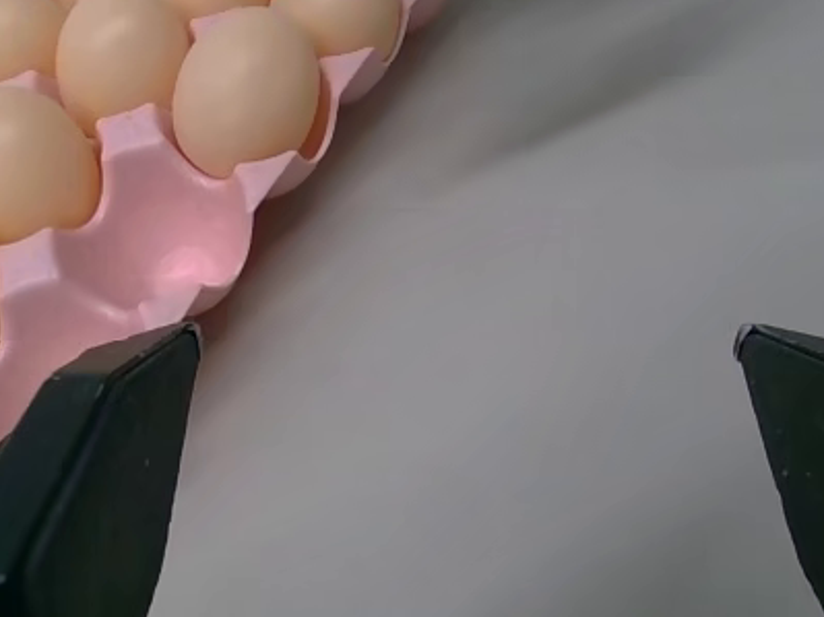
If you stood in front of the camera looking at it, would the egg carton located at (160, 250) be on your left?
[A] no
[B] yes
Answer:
A
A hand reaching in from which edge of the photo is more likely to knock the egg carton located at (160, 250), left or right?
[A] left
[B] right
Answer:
A
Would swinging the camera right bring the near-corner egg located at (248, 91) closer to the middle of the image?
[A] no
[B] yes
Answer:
A
